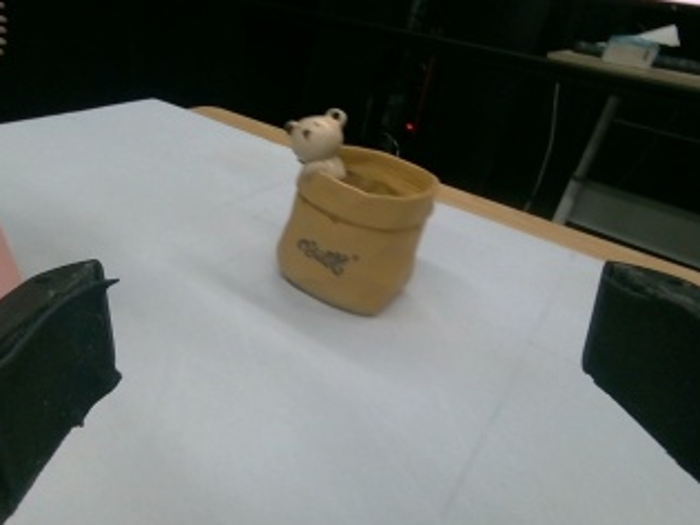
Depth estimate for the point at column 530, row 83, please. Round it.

The point at column 530, row 83 sits about 1.6 m away.

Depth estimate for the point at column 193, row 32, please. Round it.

The point at column 193, row 32 sits about 1.2 m away.

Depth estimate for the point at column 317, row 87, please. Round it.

The point at column 317, row 87 sits about 1.5 m away.

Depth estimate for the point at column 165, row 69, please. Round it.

The point at column 165, row 69 sits about 1.2 m away.

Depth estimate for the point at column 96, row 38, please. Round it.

The point at column 96, row 38 sits about 1.0 m away.

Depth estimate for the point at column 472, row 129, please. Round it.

The point at column 472, row 129 sits about 1.8 m away.

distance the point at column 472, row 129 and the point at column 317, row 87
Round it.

Best guess: 0.6 m.

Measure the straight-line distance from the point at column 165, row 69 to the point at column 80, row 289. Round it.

Around 1.3 m, point to point.

